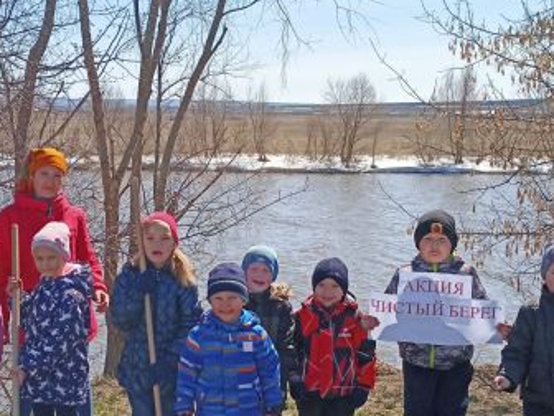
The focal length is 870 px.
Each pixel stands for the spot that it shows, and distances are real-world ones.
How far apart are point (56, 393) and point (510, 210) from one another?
494 cm

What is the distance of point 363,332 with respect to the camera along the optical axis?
4.73 meters

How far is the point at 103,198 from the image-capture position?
9211 mm

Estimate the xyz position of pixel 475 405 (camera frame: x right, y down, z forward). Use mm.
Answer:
(1512, 1503, 6618)

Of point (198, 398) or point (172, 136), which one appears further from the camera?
point (172, 136)

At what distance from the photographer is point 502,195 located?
8561mm

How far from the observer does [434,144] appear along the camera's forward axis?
762cm

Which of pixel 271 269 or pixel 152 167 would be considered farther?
pixel 152 167

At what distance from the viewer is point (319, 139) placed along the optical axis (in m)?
31.0

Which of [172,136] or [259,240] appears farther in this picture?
[259,240]

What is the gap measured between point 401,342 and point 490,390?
2581mm

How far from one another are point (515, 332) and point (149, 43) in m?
5.52

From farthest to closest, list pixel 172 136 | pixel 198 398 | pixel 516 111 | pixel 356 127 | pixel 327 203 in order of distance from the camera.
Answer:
pixel 356 127, pixel 327 203, pixel 172 136, pixel 516 111, pixel 198 398

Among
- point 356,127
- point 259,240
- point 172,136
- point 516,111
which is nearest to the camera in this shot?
point 516,111

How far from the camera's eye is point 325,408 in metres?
4.81

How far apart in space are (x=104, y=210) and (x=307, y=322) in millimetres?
4469

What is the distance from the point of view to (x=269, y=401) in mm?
4373

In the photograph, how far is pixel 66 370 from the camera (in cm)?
462

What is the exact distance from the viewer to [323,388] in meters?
4.65

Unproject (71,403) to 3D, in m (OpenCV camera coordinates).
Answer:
(-1.11, 1.06, 4.66)

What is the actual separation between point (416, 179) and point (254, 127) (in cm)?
835

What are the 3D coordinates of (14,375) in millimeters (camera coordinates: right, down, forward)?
(-1367, 870, 4452)

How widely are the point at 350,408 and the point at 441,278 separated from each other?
2.87 feet
